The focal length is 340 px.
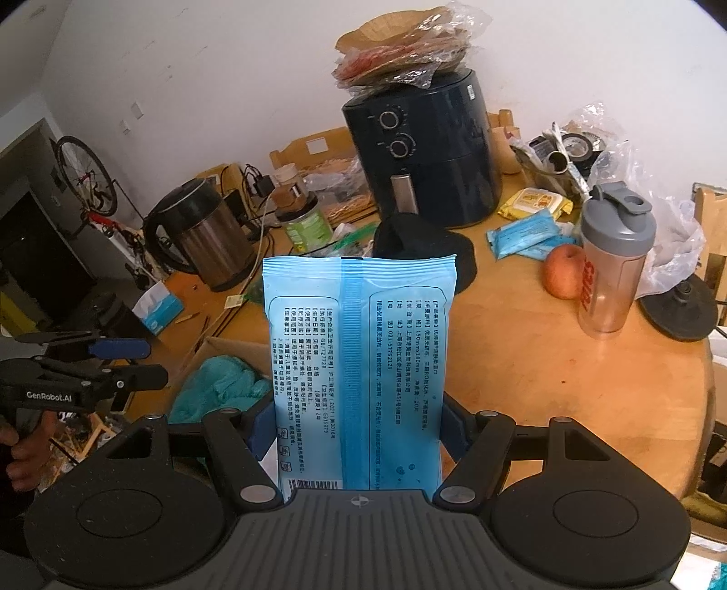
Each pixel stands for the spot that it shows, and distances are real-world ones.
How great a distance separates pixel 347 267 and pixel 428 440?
7.2 cm

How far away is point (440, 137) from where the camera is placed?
18.70 inches

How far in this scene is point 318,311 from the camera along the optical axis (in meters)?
0.123

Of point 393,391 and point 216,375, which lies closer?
point 393,391

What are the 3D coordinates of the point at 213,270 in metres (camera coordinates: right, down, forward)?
(-0.333, -0.102, 0.725)

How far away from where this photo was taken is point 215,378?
29.3 cm

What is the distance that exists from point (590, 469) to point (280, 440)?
4.11 inches

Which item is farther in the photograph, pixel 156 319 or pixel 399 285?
pixel 156 319

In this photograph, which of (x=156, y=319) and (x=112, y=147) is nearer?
(x=156, y=319)

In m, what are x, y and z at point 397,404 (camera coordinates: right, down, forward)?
(0.014, 0.033, 0.121)

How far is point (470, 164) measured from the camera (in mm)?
511

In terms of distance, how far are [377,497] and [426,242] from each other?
0.440m

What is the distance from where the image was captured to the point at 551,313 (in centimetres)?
41.1

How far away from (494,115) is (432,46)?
39.7 centimetres

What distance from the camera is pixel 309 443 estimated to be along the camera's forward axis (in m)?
0.121

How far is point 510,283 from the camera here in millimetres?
474

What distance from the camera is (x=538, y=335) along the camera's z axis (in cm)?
39.8

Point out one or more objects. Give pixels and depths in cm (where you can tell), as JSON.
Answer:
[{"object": "blue wipes pack", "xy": [359, 354], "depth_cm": 12.2}, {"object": "box", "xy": [214, 350]}, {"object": "pouf", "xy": [218, 386], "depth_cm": 28.8}]
